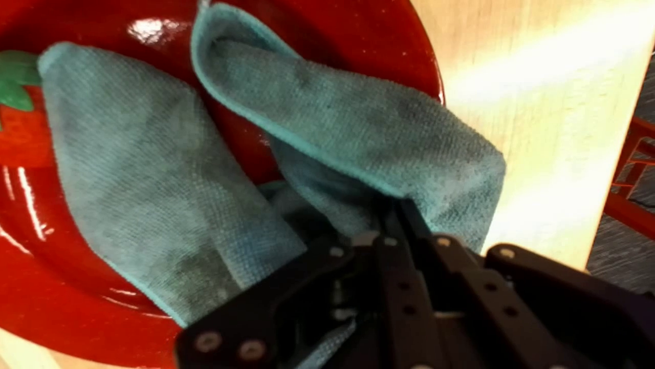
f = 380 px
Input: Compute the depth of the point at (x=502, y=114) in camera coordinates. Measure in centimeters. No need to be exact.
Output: Estimated at 22 centimeters.
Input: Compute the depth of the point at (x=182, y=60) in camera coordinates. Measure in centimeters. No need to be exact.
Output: Estimated at 17 centimeters.
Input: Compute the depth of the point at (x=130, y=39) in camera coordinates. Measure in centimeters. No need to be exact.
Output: Estimated at 16 centimeters.
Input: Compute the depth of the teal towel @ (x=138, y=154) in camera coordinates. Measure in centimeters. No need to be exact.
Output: Estimated at 16 centimeters.
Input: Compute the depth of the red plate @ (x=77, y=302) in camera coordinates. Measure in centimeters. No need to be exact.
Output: Estimated at 22 centimeters.
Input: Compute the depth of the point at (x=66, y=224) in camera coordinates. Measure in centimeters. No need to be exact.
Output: Estimated at 20 centimeters.
